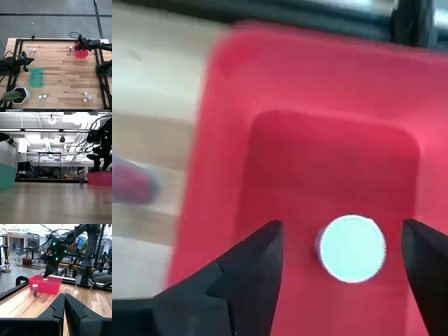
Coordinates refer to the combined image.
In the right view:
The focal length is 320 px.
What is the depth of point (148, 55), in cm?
20.6
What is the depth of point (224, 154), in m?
0.173
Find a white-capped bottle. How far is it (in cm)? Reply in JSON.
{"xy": [351, 248], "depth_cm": 12.7}
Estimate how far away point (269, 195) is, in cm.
19.6
